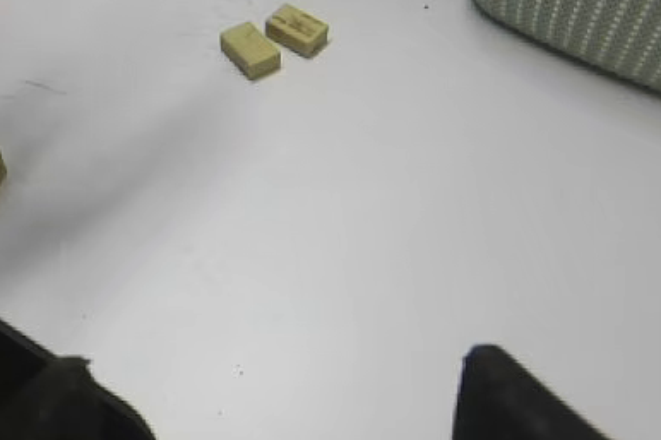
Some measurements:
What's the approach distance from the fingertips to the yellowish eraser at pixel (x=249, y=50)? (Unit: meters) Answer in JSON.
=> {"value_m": 0.375}
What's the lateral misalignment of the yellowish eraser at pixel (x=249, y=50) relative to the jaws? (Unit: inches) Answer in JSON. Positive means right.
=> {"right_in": -0.4}
